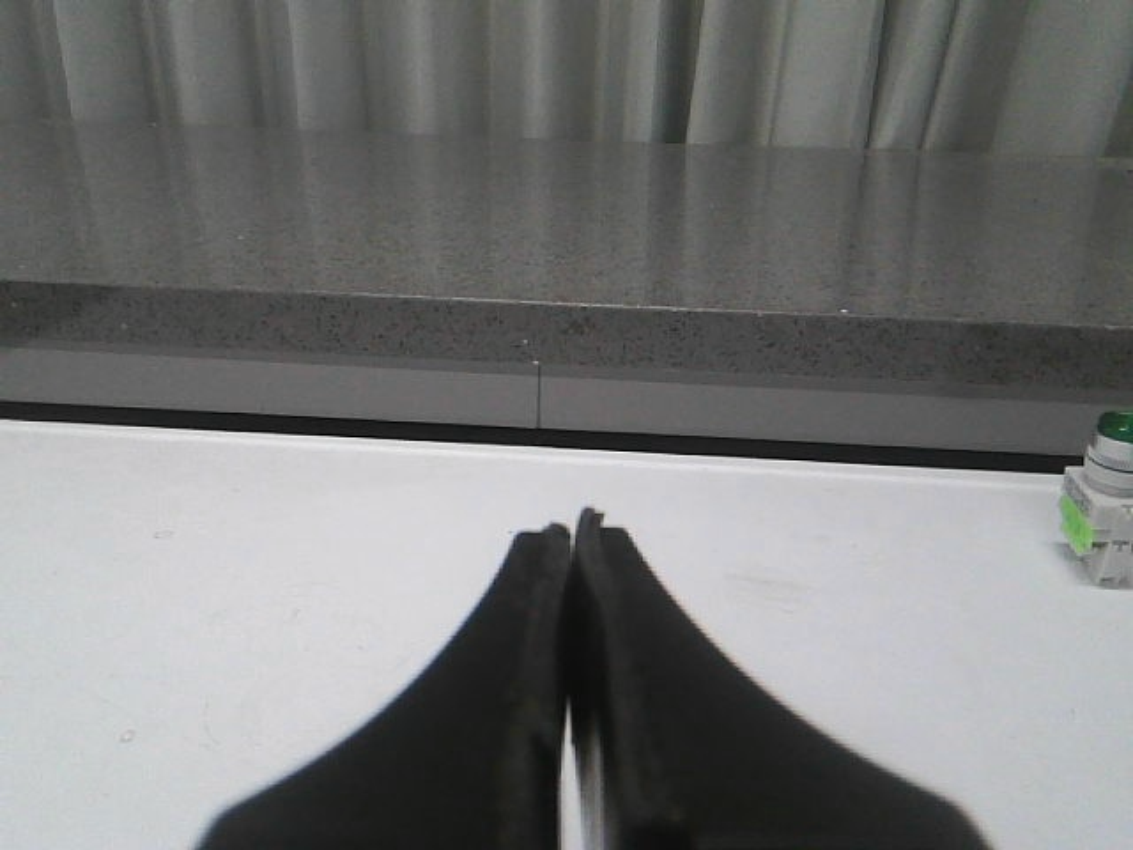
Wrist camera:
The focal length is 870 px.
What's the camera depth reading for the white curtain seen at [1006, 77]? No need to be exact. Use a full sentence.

Looking through the camera, the white curtain seen at [1006, 77] is about 43 inches away.

